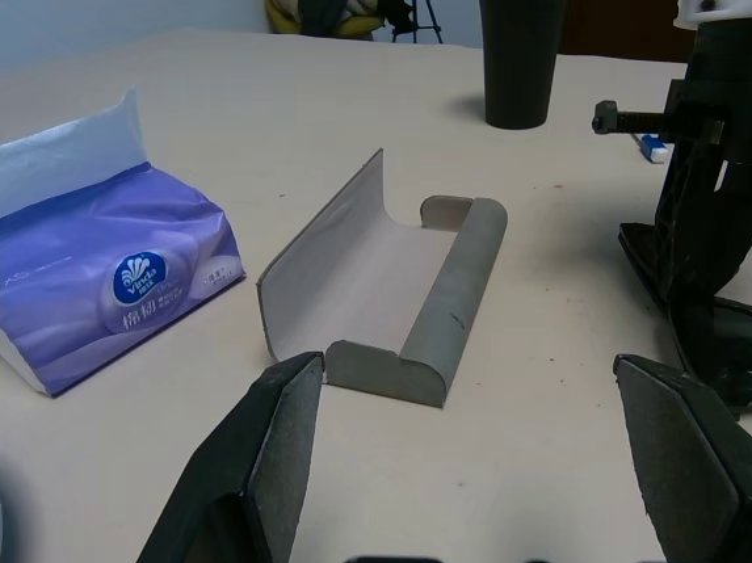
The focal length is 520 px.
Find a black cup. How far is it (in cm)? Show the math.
Pixel: (520, 29)
Opposite edges: (484, 64), (554, 64)
Span in the image = 554 - 484 = 70 px
Real span: about 6.2 cm
Distance = focal length * real span / span in the image = 520 * 6.2 / 70 = 46.1 cm
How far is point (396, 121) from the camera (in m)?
0.521
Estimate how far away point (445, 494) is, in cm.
19.1
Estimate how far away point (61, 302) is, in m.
0.225
